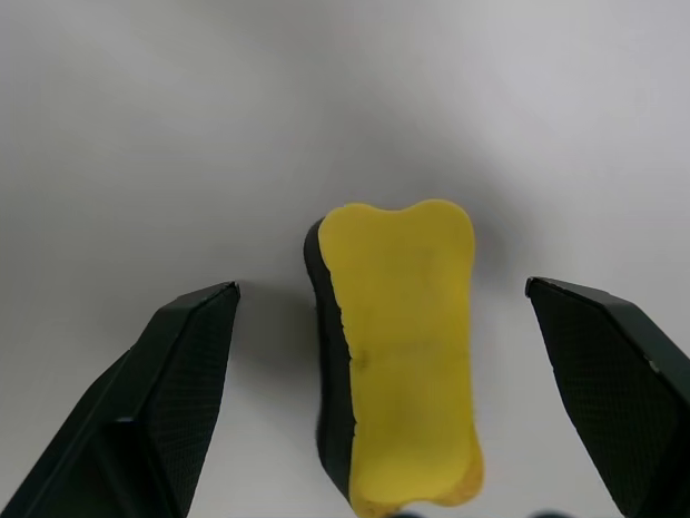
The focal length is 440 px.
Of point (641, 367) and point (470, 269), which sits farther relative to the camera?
point (470, 269)

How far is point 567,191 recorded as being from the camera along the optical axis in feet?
0.42

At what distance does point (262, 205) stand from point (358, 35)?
52 millimetres

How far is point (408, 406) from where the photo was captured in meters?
0.10

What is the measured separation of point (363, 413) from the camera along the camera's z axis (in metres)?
0.09

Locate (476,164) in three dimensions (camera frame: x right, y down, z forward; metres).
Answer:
(0.036, -0.026, 0.121)

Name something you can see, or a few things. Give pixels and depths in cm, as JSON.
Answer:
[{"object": "yellow eraser", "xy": [400, 350], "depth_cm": 9.6}]

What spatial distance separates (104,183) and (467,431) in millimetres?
100

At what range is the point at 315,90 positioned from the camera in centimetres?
11.0

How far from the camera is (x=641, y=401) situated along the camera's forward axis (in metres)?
0.07

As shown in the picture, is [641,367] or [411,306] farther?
[411,306]

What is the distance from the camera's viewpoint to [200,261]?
0.338 feet

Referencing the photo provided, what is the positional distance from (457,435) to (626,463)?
0.04 metres

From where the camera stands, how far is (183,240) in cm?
10.2

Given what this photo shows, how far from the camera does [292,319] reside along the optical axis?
0.11 meters

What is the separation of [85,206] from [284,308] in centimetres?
5.1

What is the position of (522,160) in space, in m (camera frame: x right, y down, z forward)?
(0.050, -0.028, 0.125)
